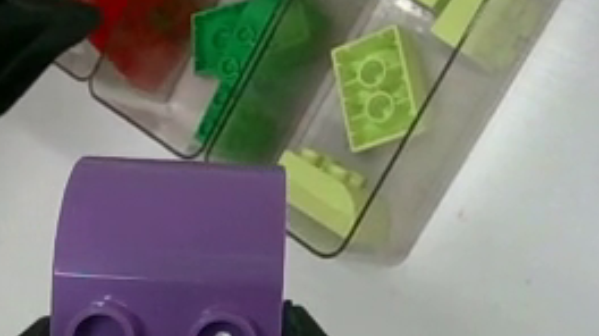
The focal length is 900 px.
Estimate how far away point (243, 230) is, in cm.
12.6
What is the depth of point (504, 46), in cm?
34.7
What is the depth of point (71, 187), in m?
0.13
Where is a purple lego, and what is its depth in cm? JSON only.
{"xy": [171, 246], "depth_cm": 12.5}
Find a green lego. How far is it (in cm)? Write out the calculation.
Pixel: (377, 80)
Edge pixels: (341, 100), (419, 75)
Size in the image = sqrt((419 - 341)**2 + (100 - 75)**2) = 82 px
Actual size ~ 3.5 cm
Depth = focal length * actual size / size in the image = 900 * 3.5 / 82 = 38.4 cm
